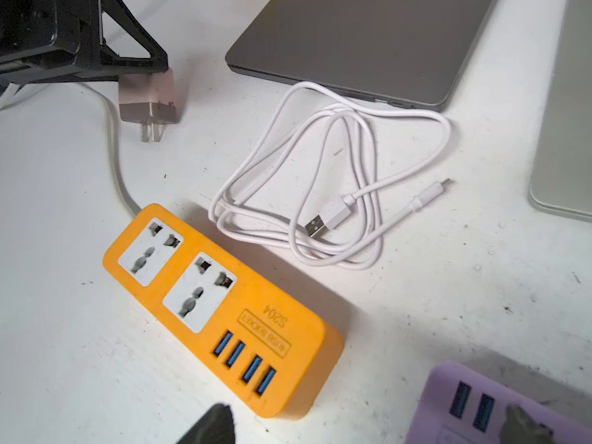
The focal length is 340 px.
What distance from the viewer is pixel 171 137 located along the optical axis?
0.33 meters

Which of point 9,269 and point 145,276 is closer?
point 145,276

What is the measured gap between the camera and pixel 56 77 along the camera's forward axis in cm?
26.2

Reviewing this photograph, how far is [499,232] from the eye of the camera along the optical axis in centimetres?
17.9

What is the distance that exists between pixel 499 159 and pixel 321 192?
12.0cm

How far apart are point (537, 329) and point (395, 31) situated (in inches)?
9.13

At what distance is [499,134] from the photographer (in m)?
0.21

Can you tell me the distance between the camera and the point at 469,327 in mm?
164

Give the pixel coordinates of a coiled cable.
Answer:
[326,177]

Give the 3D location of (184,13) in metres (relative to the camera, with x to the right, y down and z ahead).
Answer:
(-0.122, -0.222, 0.426)

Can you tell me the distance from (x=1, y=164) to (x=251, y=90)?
0.884 feet

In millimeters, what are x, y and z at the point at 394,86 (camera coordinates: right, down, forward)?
(74, -93, 245)

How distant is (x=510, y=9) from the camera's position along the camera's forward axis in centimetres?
25.1

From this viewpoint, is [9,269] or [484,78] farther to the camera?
[9,269]

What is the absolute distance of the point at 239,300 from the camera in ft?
0.62

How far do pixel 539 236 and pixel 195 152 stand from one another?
26.3cm

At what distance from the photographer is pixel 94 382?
24.0 cm

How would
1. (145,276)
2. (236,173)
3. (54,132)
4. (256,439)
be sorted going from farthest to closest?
1. (54,132)
2. (236,173)
3. (145,276)
4. (256,439)
